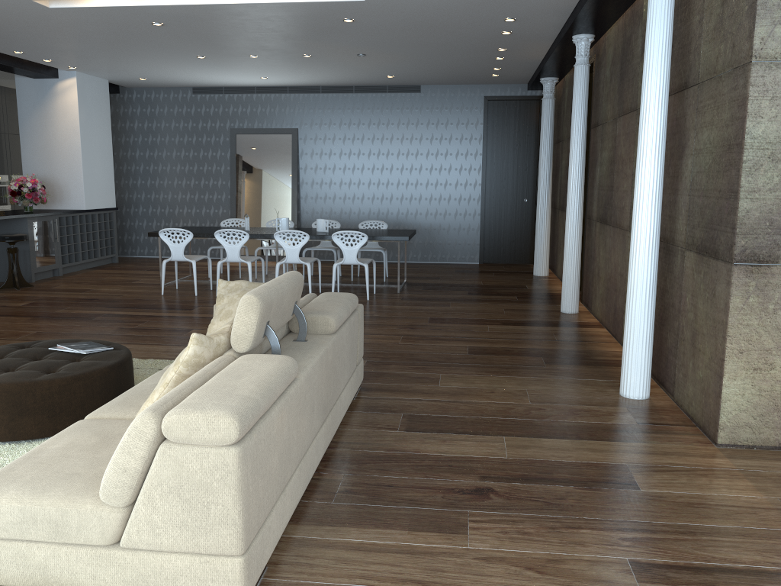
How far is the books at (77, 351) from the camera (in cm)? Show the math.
Edges: (49, 347), (111, 349)
True size: about 38.5 cm
Size in the image = sqrt((111 - 49)^2 + (349 - 347)^2) = 62 px
Focal length: about 680 px
Distance from the camera = focal length * true size / size in the image = 680 * 38.5 / 62 = 422.3 cm
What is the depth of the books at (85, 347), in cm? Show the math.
Edges: (50, 348), (113, 348)
True size: about 39.5 cm
Size in the image = 113 - 50 = 63 px
Distance from the camera = focal length * true size / size in the image = 680 * 39.5 / 63 = 426.3 cm
